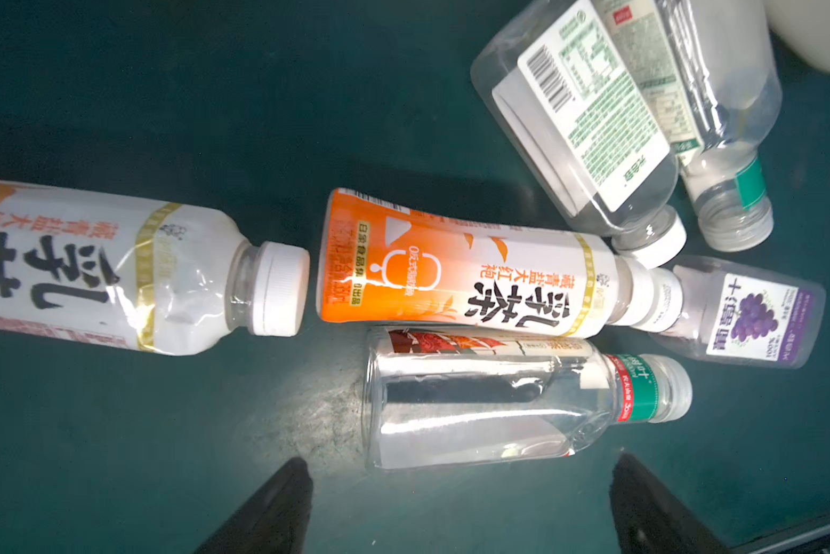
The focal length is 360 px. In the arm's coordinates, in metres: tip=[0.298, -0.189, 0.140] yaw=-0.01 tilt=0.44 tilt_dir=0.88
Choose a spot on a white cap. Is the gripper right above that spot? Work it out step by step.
White cap: at (283, 261)
Going straight down, the gripper lands at: (409, 356)
Gap right in the picture ~ -0.052 m
Gap up in the picture ~ 0.042 m
Picture right, in the arm's axes = (cos(yaw), sin(yaw)) = (cos(-0.01), sin(-0.01)) = (1.000, -0.010)
Picture up, in the arm's axes = (-sin(yaw), cos(yaw)) = (0.010, 1.000)
Move = gap right * picture right + gap up * picture up = -0.052 * (1.000, -0.010) + 0.042 * (0.010, 1.000) = (-0.052, 0.043) m
New position = tip + move = (0.298, -0.189) + (-0.052, 0.043) = (0.246, -0.146) m
Length of the move = sqrt((-0.052)**2 + 0.043**2) = 0.067 m
Lined up (within 0.02 m)? 0.067 >= 0.02, so no
